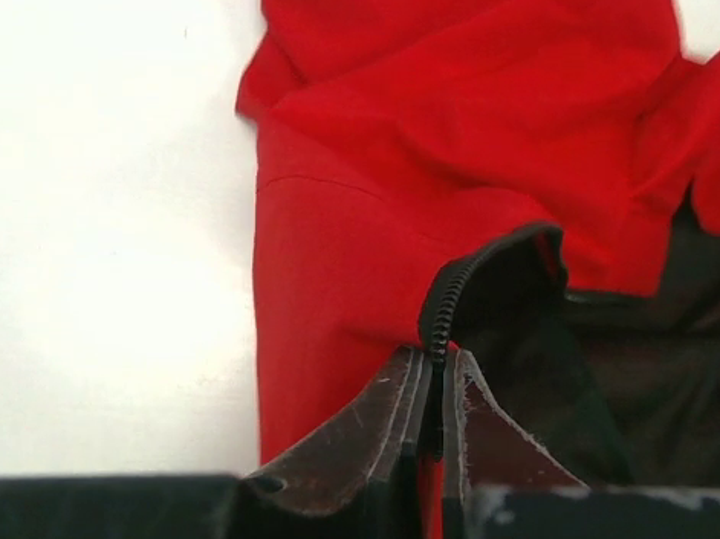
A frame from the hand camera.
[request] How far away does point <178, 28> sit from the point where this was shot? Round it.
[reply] 46 cm
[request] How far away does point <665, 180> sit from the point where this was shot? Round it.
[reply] 44 cm
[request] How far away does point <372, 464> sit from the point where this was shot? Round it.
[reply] 8 cm
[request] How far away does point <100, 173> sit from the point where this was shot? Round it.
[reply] 44 cm
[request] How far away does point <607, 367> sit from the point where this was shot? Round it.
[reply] 42 cm
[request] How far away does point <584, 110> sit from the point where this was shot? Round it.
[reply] 42 cm
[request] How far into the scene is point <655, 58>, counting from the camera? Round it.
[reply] 43 cm
